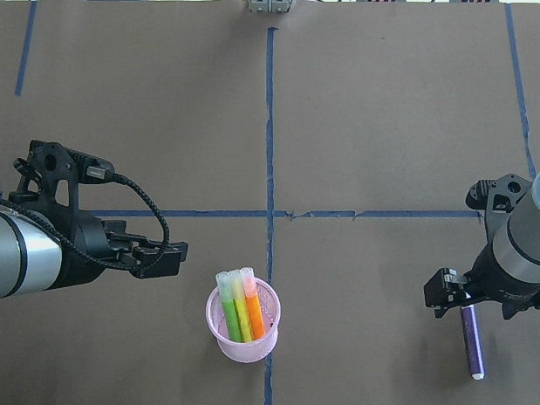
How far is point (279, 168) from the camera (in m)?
0.93
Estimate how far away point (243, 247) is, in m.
0.88
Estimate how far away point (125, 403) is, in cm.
79.7
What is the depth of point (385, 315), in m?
0.85
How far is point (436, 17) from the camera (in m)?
1.03
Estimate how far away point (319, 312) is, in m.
0.85
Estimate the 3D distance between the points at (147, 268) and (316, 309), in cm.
30.7
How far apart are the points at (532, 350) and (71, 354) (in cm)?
62.3
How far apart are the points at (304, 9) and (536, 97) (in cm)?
40.9
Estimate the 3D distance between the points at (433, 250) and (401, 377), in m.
0.20
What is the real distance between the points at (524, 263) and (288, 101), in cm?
51.1
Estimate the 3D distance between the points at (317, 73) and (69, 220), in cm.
58.1
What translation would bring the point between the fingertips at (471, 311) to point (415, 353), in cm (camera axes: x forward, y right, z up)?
2.2, -6.9, -5.7
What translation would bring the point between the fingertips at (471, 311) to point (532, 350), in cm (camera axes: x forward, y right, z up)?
2.5, 9.0, -5.4
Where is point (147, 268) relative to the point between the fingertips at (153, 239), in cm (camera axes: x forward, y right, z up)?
-11.0, 1.7, -3.7
